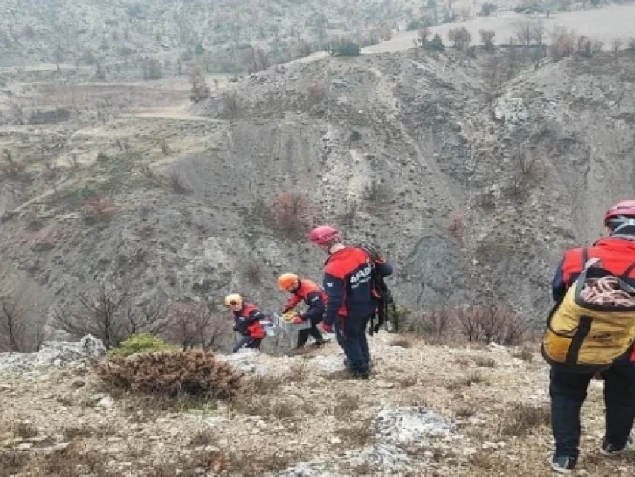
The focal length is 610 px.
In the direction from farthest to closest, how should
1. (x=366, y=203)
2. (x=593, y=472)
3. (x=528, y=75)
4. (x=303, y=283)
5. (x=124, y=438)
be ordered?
(x=528, y=75) → (x=366, y=203) → (x=303, y=283) → (x=124, y=438) → (x=593, y=472)

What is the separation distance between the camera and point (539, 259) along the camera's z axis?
35.6 m

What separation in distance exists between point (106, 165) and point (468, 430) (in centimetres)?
3635

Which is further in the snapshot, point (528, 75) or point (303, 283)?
point (528, 75)

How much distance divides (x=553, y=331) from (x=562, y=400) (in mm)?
709

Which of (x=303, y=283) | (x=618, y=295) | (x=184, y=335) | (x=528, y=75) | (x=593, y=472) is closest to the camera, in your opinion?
(x=618, y=295)

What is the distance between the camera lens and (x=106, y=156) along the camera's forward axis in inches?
1575

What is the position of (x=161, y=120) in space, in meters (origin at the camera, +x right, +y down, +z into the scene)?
(-11.64, -8.82, 46.16)

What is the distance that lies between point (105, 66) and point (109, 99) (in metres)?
22.5

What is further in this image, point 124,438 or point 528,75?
point 528,75

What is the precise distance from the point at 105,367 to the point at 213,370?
1.39m

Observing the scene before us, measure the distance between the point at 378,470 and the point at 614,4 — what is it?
88.7 metres

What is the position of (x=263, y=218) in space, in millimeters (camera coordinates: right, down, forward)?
(-3159, -1202, 36304)

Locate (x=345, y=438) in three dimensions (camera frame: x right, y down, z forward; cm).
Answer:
(27, 194, 594)

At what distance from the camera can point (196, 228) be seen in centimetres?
3329

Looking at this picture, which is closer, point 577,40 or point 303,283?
point 303,283

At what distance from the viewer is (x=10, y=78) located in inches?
2664

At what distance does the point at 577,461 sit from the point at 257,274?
2698 centimetres

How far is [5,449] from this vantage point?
5603 millimetres

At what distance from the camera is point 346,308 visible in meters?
7.88

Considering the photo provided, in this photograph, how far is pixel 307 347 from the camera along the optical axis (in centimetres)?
1168

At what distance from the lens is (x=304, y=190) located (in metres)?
39.6

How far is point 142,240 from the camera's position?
32.1 m
